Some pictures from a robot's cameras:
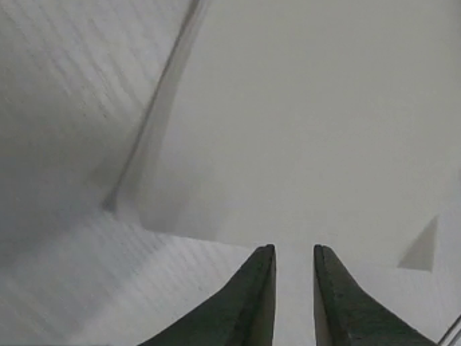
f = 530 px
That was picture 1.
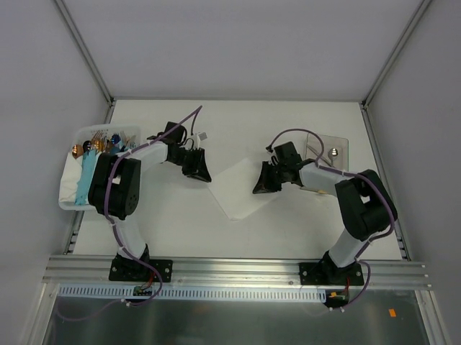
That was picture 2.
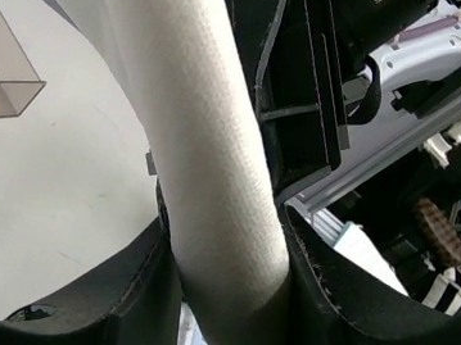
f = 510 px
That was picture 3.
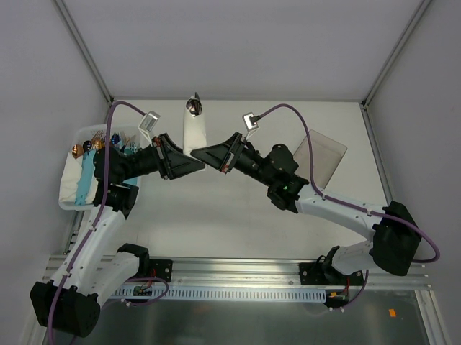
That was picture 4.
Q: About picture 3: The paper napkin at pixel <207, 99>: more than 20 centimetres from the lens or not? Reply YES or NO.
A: NO
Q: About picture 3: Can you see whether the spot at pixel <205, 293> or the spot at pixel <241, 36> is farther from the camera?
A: The spot at pixel <241, 36>
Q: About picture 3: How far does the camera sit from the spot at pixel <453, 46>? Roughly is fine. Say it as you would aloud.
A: Forty-three centimetres
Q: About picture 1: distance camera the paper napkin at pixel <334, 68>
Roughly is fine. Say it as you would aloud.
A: Nineteen centimetres
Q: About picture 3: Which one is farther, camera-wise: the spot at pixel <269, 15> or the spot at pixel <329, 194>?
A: The spot at pixel <329, 194>
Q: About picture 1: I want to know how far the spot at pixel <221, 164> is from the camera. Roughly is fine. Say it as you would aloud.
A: Seventeen centimetres
